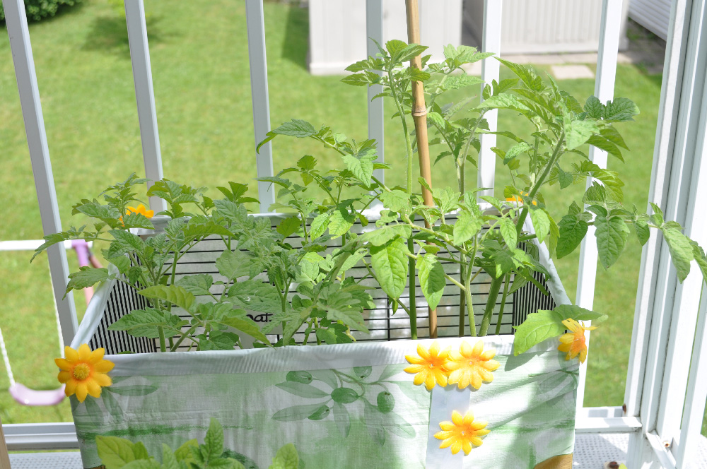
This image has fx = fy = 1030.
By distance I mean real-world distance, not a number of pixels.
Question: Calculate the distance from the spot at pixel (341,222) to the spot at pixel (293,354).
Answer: around 0.126 m

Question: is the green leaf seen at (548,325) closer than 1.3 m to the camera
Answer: yes

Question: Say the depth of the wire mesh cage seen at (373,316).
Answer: around 1.105 m

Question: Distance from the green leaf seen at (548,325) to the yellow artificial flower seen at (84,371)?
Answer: around 0.389 m

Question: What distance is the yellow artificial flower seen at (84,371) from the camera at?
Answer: around 0.850 m

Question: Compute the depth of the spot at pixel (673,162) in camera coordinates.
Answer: around 1.123 m

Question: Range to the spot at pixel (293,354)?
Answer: around 0.857 m

